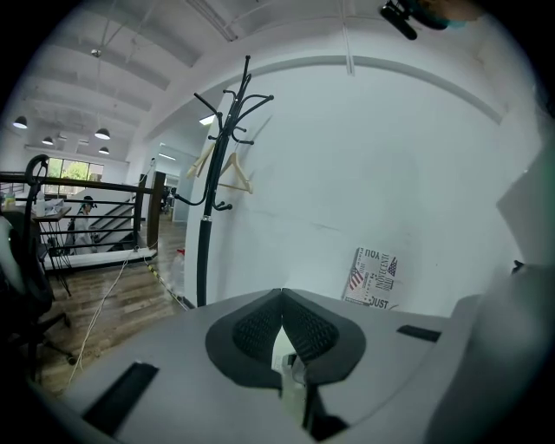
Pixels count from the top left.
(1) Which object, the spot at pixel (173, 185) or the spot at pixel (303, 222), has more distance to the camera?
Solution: the spot at pixel (173, 185)
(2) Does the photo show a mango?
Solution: no
